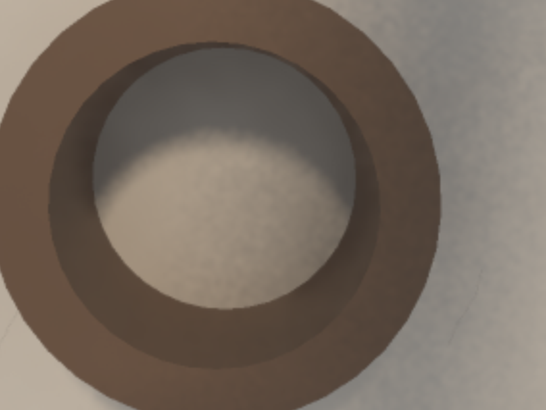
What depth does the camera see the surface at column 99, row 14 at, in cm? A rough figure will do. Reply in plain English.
Somewhere near 17 centimetres.

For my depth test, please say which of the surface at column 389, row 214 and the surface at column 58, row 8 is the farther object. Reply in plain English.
The surface at column 58, row 8 is further away.

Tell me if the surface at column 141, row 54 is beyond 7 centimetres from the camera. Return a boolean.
true

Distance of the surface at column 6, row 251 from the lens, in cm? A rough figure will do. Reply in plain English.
Maybe 18 centimetres.

